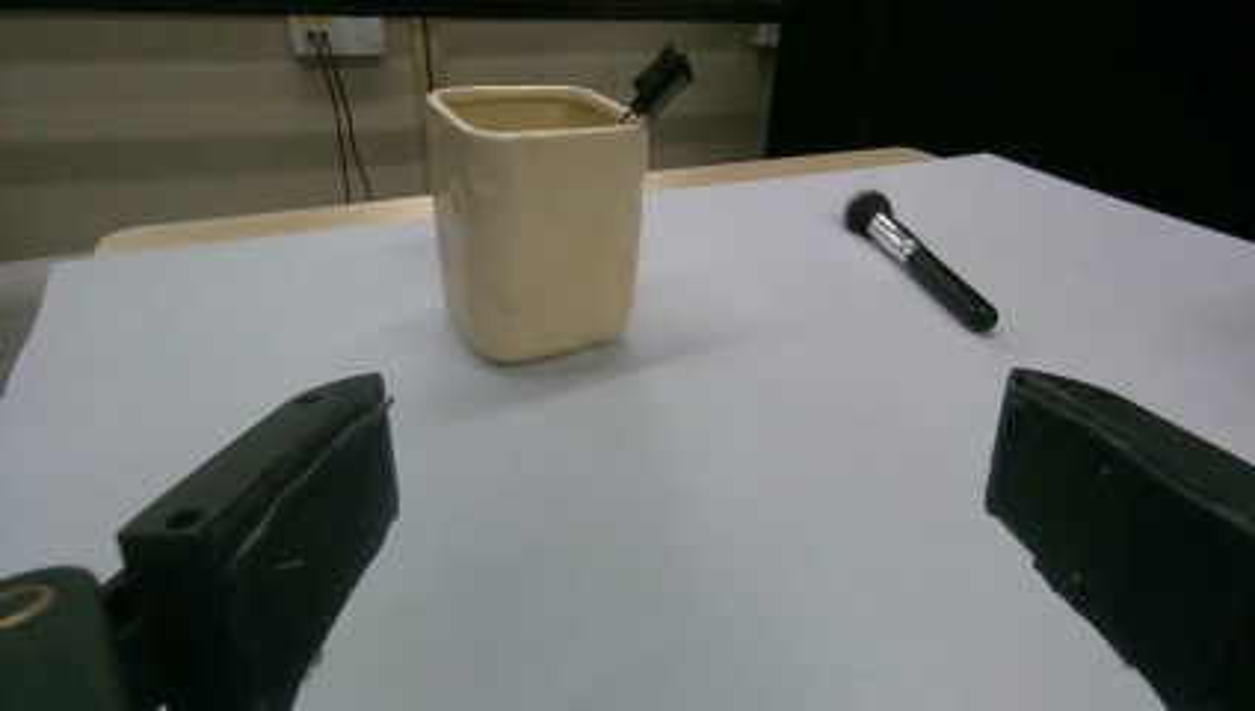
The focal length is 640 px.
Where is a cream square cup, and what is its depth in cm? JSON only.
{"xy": [537, 217], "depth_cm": 25.8}
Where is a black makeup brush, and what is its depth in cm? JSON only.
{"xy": [916, 262], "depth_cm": 40.7}
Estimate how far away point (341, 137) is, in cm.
134.8
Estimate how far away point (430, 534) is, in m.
0.217
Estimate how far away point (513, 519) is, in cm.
22.5
